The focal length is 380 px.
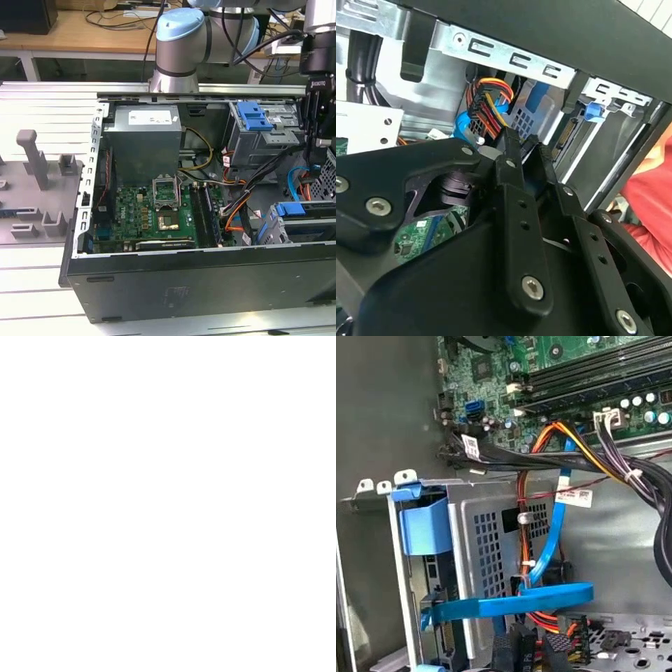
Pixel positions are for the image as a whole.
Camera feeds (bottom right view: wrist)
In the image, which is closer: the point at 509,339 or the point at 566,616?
the point at 566,616

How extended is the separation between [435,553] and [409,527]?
23mm

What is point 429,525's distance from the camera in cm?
21.1

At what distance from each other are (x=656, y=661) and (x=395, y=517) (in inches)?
7.53

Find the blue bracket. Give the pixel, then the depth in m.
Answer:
[424,526], 0.212 m

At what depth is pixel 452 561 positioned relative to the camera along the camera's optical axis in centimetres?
22.0

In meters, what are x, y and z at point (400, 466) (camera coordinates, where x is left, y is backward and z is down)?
(0.085, -0.313, -0.031)

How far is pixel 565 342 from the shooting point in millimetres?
309

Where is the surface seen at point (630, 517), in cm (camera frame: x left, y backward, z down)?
(-10.3, -31.1, 1.1)

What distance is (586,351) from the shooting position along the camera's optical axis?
0.301 metres

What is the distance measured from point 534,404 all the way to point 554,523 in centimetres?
10.1

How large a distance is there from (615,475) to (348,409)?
7.32 inches

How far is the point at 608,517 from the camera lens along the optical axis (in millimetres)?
321

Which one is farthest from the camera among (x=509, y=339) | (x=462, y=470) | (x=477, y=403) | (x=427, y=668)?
(x=462, y=470)

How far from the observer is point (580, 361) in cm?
29.9

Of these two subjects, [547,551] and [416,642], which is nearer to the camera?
[416,642]

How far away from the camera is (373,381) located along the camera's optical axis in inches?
11.56

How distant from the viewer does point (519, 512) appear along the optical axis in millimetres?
282
